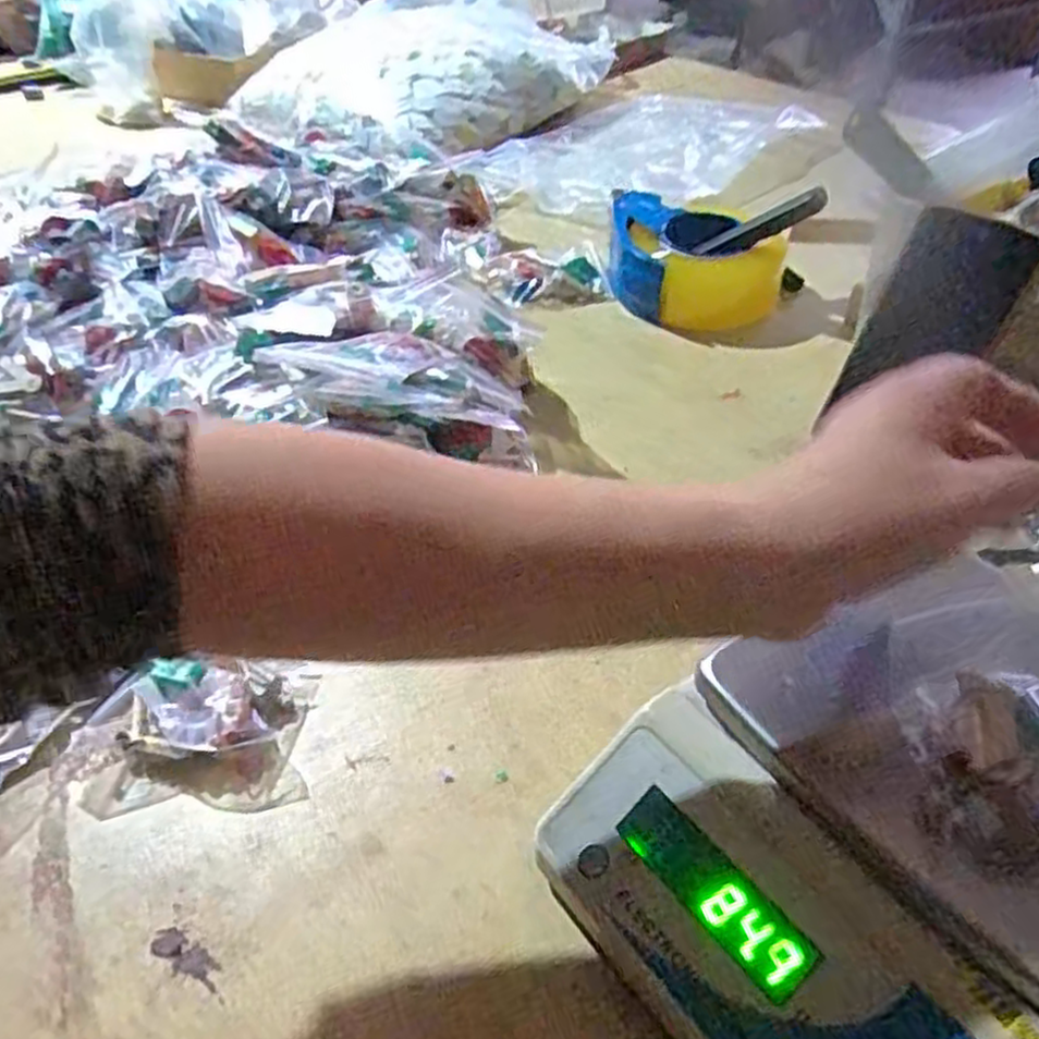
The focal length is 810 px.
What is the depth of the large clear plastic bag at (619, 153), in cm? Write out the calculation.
Opposite edges: (477, 181), (827, 127)
Real size ≈ 42.2 cm
Size in pixels = sqrt((827 - 477)^2 + (181 - 127)^2) = 354 px
Distance from the camera = focal length * real size / size in pixels = 810 * 42.2 / 354 = 96.6 cm
